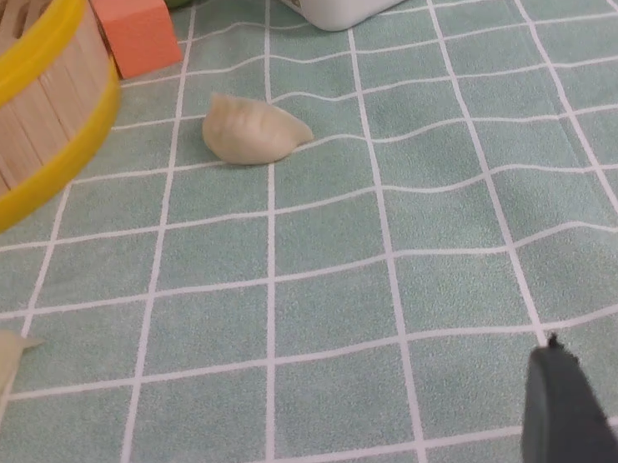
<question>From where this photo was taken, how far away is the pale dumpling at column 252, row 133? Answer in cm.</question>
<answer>Roughly 34.5 centimetres from the viewpoint.</answer>
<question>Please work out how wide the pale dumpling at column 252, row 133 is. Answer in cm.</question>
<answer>I'd say 2.9 centimetres.</answer>
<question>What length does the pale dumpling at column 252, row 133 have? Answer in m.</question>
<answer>Looks like 0.049 metres.</answer>
